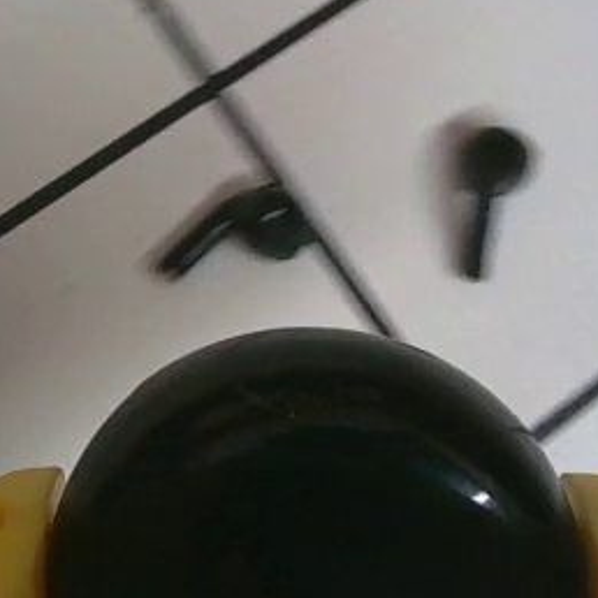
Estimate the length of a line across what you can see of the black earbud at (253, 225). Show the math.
Actual span ≈ 2.7 cm
Edges: (177, 238), (305, 217)
Span in pixels = √((305 − 177)² + (238 − 217)²) = 130 px
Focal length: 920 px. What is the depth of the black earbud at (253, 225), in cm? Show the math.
Distance from the camera = focal length × actual span / span in pixels = 920 × 2.7 / 130 = 19.1 cm
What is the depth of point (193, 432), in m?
0.07
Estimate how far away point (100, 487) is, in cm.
7.6
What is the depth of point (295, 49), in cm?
20.1
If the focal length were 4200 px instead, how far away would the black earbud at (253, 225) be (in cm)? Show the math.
Distance from the camera = focal length × actual span / span in pixels = 4200 × 2.7 / 130 = 87.2 cm
